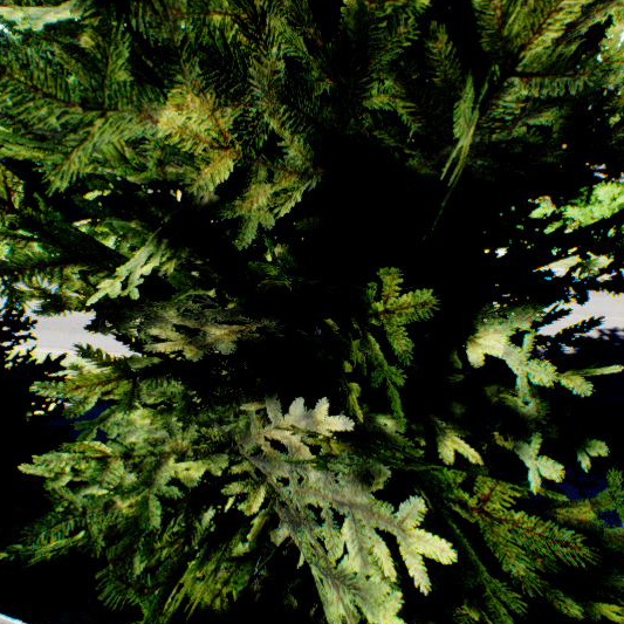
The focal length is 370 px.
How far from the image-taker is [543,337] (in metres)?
2.34

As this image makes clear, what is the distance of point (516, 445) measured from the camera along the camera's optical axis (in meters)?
1.96

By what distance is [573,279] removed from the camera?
86.8 inches

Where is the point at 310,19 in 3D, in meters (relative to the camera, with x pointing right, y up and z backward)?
(-0.01, 0.66, -0.87)

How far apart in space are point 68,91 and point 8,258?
0.98m

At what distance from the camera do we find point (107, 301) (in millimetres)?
1666

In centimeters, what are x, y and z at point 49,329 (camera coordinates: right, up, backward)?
(-948, -65, -1303)

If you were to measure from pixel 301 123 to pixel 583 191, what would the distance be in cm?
3156

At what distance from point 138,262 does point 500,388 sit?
74.1 inches

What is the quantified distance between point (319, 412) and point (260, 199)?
991 mm

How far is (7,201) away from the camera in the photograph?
1452mm

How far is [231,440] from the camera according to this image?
1.98 metres

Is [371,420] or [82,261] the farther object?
[371,420]

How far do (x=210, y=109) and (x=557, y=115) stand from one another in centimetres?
103

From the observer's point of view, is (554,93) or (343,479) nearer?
(554,93)

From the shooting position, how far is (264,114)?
1.05 meters

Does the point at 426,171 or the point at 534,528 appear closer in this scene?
the point at 534,528

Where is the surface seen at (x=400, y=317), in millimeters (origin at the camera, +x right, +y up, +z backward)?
(267, -20, -1153)

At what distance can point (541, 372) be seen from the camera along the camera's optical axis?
150 cm

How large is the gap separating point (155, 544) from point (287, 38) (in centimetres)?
182

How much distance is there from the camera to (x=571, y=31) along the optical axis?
937 mm

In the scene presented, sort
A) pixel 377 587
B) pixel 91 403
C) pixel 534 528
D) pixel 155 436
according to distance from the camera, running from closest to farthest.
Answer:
1. pixel 534 528
2. pixel 377 587
3. pixel 91 403
4. pixel 155 436

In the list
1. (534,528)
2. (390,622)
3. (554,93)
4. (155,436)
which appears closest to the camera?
(554,93)
